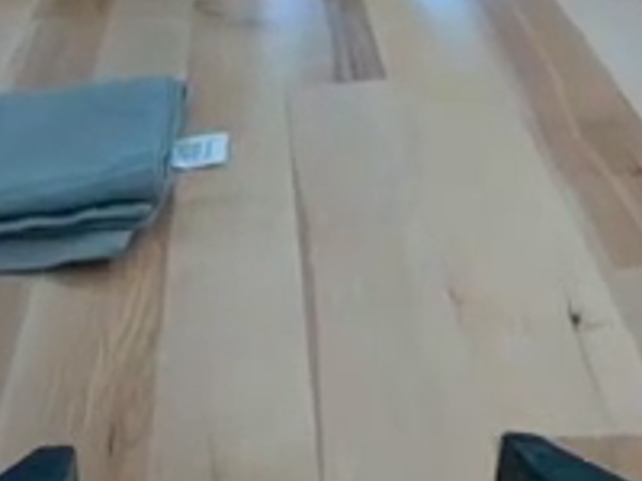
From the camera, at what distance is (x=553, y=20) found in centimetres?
51.4

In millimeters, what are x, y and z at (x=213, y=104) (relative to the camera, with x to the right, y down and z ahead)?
(-48, -59, 453)

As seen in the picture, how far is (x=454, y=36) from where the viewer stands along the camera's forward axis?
0.504 meters

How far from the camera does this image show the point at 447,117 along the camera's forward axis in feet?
1.415

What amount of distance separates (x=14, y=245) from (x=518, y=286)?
16.8 cm

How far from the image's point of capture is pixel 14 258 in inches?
13.64

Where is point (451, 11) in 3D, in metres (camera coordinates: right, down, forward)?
(0.062, -0.112, 0.533)

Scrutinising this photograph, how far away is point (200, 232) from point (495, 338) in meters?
0.111

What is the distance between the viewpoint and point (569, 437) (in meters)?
0.273

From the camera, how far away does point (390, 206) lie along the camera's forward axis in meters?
0.373

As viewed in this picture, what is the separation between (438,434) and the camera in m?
0.274

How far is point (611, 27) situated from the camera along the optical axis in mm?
507

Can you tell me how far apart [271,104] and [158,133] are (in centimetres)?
7.0

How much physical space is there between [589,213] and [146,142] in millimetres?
159

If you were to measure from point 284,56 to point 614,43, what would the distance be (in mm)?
147

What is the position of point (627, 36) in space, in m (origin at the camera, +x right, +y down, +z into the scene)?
(0.135, -0.091, 0.494)

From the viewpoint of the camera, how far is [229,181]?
1.289ft

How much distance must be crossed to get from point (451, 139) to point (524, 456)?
0.319 meters
